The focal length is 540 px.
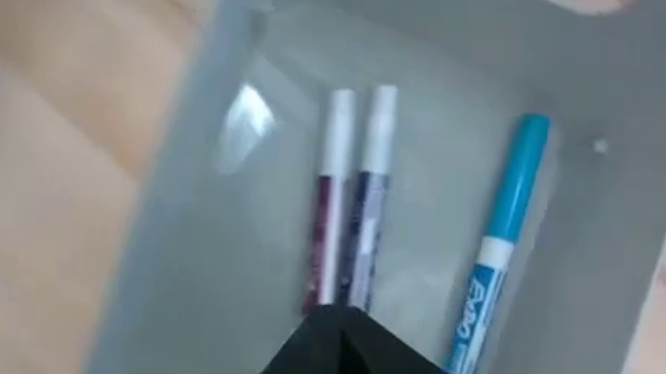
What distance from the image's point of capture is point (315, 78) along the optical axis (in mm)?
193

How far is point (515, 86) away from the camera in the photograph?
0.665ft

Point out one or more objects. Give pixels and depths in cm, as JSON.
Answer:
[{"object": "cyan marker", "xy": [500, 246], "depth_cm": 19.5}]

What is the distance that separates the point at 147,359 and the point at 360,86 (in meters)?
0.121

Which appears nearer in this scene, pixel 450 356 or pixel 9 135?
pixel 9 135

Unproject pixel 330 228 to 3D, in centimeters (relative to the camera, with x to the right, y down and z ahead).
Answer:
(-0.1, 1.4, 18.5)

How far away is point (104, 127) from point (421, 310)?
128mm

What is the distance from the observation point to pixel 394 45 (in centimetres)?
19.9

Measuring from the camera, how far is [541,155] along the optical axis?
20.3 cm

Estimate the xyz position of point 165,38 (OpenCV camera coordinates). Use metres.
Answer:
(-0.057, -0.050, 0.182)

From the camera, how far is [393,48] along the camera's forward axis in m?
0.199

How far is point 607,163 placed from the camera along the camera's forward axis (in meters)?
0.186

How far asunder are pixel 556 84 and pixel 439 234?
0.210 feet

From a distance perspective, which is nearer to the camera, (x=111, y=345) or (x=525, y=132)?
(x=111, y=345)

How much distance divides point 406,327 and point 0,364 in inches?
5.52

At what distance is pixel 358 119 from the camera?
0.195m

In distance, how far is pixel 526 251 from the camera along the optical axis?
20.3 cm

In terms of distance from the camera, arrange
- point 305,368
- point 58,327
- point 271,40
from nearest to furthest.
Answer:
point 305,368
point 58,327
point 271,40
